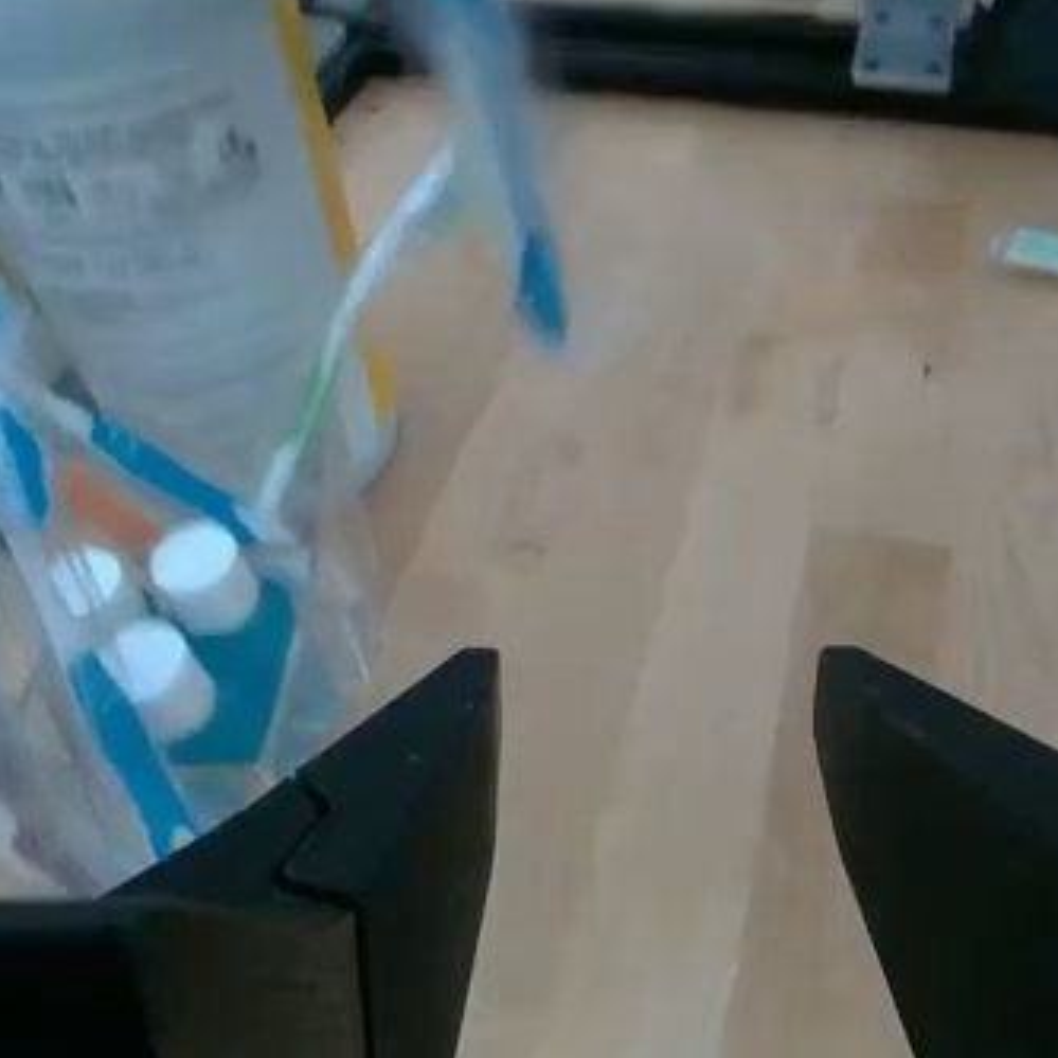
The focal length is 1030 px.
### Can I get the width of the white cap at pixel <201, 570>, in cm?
2.3

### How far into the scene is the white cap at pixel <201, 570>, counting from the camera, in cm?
26.0

